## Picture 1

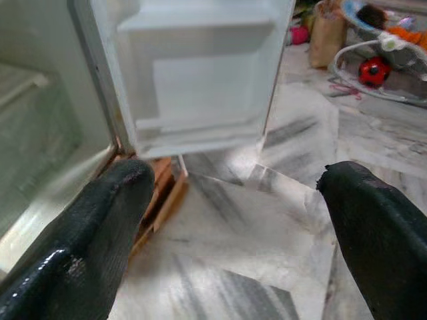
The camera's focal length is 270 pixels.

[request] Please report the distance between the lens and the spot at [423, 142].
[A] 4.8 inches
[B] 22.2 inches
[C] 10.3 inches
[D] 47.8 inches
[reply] [D] 47.8 inches
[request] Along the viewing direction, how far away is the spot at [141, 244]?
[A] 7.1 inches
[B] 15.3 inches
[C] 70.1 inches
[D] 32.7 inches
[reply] [D] 32.7 inches
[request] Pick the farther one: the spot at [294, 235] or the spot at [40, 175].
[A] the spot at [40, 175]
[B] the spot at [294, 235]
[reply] [B] the spot at [294, 235]
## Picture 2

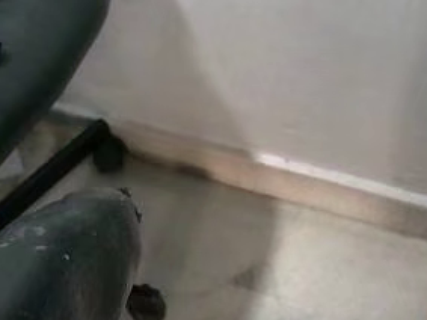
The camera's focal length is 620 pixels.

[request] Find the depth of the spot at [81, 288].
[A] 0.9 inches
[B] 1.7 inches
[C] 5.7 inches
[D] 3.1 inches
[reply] [D] 3.1 inches
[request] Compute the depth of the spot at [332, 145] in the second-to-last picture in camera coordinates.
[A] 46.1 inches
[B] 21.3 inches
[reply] [A] 46.1 inches
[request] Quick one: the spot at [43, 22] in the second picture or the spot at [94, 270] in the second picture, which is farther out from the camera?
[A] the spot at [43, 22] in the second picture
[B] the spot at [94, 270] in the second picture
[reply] [A] the spot at [43, 22] in the second picture
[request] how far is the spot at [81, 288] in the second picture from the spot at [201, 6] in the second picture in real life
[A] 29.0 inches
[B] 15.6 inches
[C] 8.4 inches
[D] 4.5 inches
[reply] [A] 29.0 inches
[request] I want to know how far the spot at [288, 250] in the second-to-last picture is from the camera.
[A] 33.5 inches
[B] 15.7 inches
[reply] [A] 33.5 inches
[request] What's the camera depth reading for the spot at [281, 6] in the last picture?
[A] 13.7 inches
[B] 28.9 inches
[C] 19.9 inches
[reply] [B] 28.9 inches
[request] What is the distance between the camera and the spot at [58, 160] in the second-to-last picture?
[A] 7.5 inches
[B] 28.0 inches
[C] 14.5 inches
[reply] [B] 28.0 inches
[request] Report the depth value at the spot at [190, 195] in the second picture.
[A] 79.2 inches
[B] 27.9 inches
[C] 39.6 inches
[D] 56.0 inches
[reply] [C] 39.6 inches
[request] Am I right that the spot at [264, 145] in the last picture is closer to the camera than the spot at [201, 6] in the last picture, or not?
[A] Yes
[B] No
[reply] [B] No
